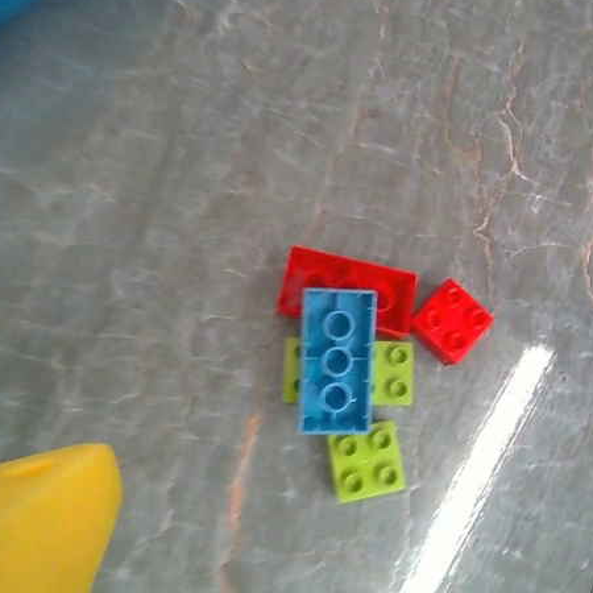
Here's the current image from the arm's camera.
(1) Give the horizontal direction the yellow-green brick seen at (394, 373) has to move in to be centred in the image.
Solution: left
(2) Moving right, would the gripper be retreating from the small square red brick seen at (453, 320)? (yes/no)
Solution: no
(3) Measured against the light blue brick seen at (338, 360), does the small square red brick seen at (453, 320) sit left or right in the frame?
Solution: right
